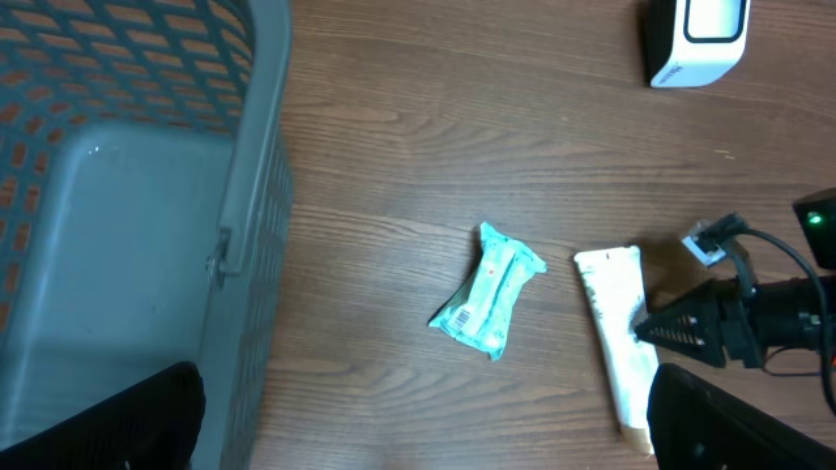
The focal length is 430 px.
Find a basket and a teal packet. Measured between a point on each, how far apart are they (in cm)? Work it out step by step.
Basket: pixel (146, 171), depth ≈ 45.0 cm
Teal packet: pixel (474, 315), depth ≈ 44.2 cm
Offset in the image plane ≈ 38.0 cm
Depth offset = 45.0 - 44.2 = 0.8 cm
Straight-line distance = √(offset in the image plane² + depth offset²) = √(38.0² + 0.8²) = 38.0 cm
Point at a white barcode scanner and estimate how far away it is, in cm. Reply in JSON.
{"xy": [695, 28], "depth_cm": 46.7}
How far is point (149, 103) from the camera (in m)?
0.391
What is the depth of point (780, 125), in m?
0.540
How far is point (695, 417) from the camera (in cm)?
7.2
